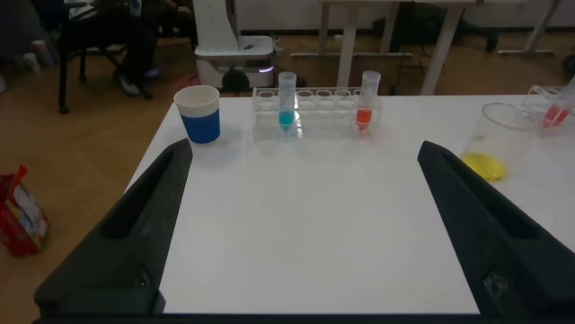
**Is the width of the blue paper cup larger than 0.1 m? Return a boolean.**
false

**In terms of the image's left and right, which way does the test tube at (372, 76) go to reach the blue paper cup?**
left

